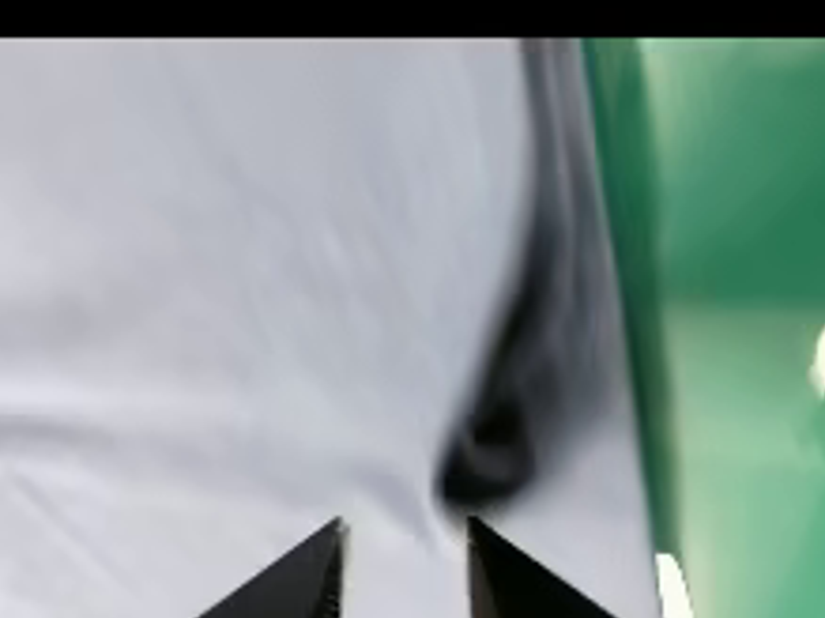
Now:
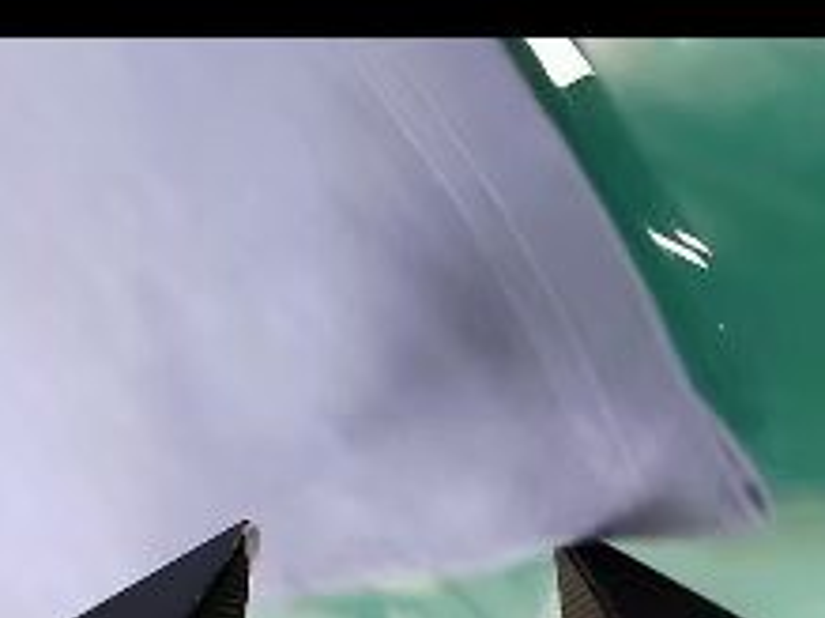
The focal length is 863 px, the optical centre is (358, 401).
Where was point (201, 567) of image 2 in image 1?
on the gripper
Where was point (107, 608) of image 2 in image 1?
on the gripper
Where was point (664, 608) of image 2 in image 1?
on the gripper
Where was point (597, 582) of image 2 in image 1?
on the gripper
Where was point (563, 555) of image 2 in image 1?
on the gripper
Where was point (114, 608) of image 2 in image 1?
on the gripper
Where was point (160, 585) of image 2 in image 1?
on the gripper
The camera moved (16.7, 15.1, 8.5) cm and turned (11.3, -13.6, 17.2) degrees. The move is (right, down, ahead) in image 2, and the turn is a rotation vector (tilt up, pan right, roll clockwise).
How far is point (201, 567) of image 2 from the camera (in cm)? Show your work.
In image 1: it moves with the camera, so can't triangulate
Depth ≈ 16.8 cm
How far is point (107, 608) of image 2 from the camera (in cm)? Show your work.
In image 1: it moves with the camera, so can't triangulate
Depth ≈ 15.0 cm
